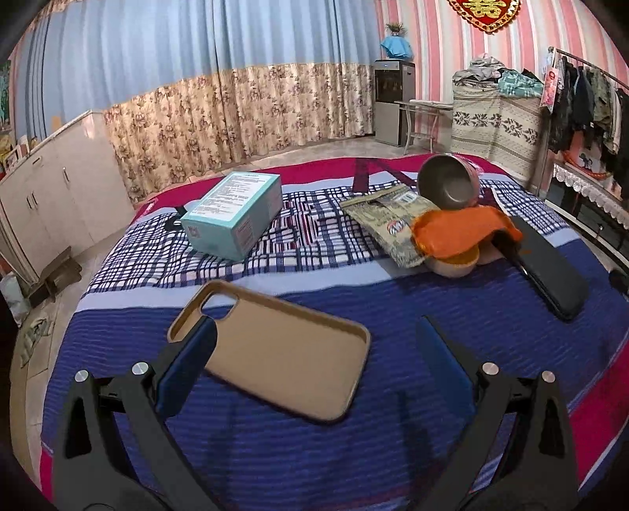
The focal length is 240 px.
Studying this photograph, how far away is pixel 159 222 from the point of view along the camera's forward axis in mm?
299

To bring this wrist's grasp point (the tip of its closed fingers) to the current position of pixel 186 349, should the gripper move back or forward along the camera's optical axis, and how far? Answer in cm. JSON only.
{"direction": "back", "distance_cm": 5.4}

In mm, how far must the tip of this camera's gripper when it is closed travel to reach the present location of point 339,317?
48

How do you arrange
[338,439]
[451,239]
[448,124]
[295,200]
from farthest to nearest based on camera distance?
[448,124] > [295,200] > [451,239] > [338,439]

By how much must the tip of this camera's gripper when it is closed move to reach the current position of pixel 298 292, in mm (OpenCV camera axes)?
(-13, 0, 69)

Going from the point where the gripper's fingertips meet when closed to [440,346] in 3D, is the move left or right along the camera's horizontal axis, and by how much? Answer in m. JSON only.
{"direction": "right", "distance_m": 0.048}

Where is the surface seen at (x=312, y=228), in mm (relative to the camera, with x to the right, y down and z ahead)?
(-2, -24, 267)

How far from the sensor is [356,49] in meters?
2.010

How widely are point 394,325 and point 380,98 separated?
2.901 m

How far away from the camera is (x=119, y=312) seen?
17.7cm

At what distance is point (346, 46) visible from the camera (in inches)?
76.58

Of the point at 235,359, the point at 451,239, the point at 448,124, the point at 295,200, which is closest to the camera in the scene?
the point at 235,359

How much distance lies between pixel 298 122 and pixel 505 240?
2.491 m

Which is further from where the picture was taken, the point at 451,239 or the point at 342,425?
the point at 451,239

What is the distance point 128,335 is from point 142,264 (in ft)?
0.322

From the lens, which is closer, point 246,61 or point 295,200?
point 295,200

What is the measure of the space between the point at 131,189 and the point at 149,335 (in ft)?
7.064

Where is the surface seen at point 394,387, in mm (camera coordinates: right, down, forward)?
(51, 87, 130)

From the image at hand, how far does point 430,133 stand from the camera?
217.7 cm

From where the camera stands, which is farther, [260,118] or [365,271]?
[260,118]

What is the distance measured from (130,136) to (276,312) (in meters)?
2.194

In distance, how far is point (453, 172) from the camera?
9.62 inches

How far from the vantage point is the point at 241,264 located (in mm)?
227

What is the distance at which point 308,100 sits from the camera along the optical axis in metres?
2.193

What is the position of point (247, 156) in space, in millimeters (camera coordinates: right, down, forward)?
(-650, -913, 2185)

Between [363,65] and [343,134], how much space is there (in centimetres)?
93.0

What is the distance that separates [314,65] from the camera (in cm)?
197.1
